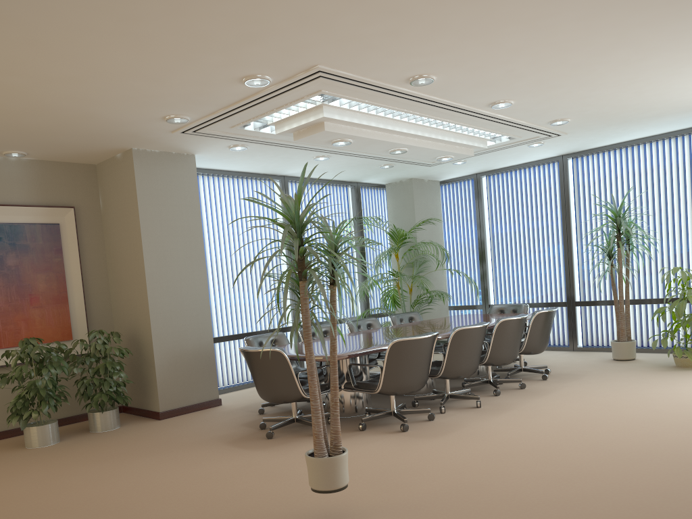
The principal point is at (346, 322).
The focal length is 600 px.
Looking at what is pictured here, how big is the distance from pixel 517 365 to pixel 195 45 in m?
5.51

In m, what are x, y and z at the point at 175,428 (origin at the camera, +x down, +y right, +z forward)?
(1.11, -1.79, 6.25)

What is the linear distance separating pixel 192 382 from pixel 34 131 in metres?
3.10

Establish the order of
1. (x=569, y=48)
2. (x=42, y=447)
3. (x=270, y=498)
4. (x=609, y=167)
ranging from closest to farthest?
(x=270, y=498) < (x=569, y=48) < (x=42, y=447) < (x=609, y=167)

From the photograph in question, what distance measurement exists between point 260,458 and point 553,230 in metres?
6.67

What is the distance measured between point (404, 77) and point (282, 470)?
334 centimetres

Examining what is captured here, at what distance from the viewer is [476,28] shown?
409cm

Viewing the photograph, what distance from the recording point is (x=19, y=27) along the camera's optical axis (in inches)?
139

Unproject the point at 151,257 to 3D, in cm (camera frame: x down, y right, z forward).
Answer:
(-73, -219, 669)

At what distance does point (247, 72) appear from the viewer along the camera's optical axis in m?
4.56

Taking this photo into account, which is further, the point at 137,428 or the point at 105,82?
the point at 137,428

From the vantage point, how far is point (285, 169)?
8.50 metres

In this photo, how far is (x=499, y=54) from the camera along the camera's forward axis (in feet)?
15.2

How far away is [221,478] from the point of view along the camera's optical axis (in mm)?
4468

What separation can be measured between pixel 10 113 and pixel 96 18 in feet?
6.89

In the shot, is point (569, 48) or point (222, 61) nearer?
point (222, 61)

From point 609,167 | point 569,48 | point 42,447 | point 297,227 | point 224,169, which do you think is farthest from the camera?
point 609,167

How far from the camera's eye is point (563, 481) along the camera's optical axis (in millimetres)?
3816

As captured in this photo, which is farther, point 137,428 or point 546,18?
point 137,428

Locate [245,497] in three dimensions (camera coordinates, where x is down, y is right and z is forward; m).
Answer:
(1.17, -0.67, 4.00)

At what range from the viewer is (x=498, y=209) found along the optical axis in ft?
33.2

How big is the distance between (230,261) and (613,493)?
614 cm

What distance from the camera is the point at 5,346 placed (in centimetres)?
643
